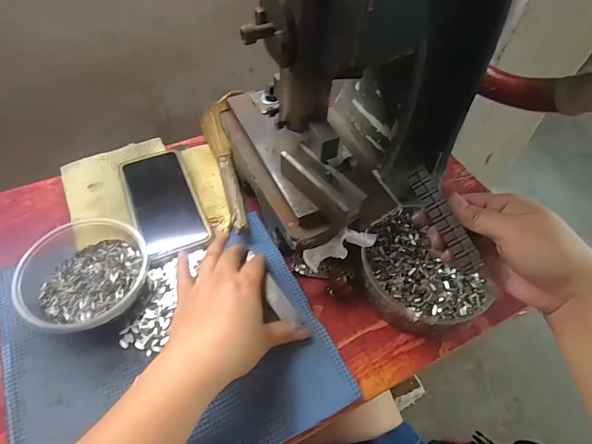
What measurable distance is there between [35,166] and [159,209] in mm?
329

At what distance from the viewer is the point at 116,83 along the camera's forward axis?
60.5 cm

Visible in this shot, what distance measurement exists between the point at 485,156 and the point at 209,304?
762 millimetres

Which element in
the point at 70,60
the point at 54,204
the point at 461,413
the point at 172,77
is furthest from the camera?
the point at 461,413

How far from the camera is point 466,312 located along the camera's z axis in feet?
1.180

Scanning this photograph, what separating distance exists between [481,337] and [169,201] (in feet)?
3.547

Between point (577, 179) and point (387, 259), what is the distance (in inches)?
65.87

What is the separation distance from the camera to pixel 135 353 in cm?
34.9

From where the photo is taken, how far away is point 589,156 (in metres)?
1.675

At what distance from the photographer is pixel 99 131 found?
25.14 inches

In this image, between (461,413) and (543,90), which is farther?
(461,413)

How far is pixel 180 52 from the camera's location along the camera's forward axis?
0.615 m

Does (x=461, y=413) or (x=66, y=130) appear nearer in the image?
(x=66, y=130)

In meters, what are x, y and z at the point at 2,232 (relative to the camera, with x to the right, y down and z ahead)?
(-0.339, 0.012, 0.433)

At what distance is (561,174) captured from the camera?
1.695m

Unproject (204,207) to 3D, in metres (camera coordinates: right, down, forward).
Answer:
(-0.110, -0.018, 0.454)

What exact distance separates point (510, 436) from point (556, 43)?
0.943 meters

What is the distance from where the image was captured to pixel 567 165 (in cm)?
172.2

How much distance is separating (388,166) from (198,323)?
259 millimetres

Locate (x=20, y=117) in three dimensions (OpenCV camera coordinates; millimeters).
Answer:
(-422, -160, 576)

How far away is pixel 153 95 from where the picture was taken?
0.631 metres

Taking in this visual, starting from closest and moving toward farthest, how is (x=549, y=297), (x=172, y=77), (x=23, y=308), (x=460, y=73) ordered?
(x=549, y=297)
(x=23, y=308)
(x=460, y=73)
(x=172, y=77)

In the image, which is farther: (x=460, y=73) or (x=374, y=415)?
(x=374, y=415)
